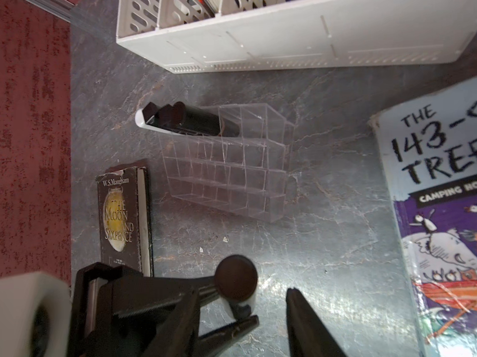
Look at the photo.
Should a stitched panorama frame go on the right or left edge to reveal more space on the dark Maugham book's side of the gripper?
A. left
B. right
A. left
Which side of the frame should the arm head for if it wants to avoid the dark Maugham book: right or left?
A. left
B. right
B. right
